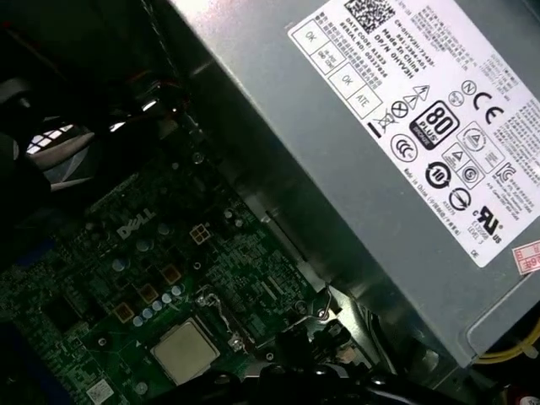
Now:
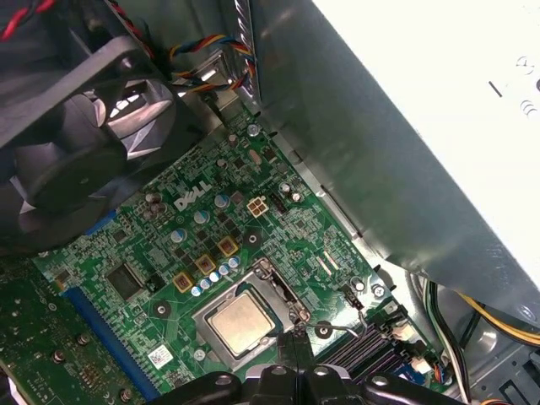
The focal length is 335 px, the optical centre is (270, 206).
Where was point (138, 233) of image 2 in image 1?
[79, 262]
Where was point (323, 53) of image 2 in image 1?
[227, 93]
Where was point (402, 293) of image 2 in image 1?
[346, 315]
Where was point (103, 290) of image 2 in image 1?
[39, 324]
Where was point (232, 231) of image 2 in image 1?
[177, 258]
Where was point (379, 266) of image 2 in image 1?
[324, 289]
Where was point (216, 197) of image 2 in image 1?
[159, 225]
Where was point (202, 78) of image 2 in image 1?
[143, 108]
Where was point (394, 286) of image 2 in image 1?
[339, 309]
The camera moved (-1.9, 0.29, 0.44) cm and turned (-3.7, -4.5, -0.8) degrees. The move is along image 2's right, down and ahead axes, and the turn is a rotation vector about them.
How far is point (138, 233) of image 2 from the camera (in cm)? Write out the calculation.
In image 1: (79, 262)
Lens distortion: small
With the camera's turn undone = (79, 262) rotated by (3.7, 4.5, 0.8) degrees = (113, 236)
Parallax in x = 113 - 138 = -25 px
Pixels from centre = 113 - 270 = -157 px
Depth = (focal length * move right - pixels from centre * move ahead) / parallax = (335 * (-1.9) - (-157) * 0.44) / (-25) = (-636.5 - (-69.08)) / (-25) = -567.42 / (-25) = 22.7 cm
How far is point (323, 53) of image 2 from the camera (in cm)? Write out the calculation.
In image 1: (227, 93)
Lens distortion: small
With the camera's turn undone = (227, 93) rotated by (3.7, 4.5, 0.8) degrees = (255, 69)
Parallax in x = 255 - 323 = -68 px
Pixels from centre = 255 - 270 = -15 px
Depth = (focal length * move right - pixels from centre * move ahead) / parallax = (335 * (-1.9) - (-15) * 0.44) / (-68) = (-636.5 - (-6.6)) / (-68) = -629.9 / (-68) = 9.3 cm
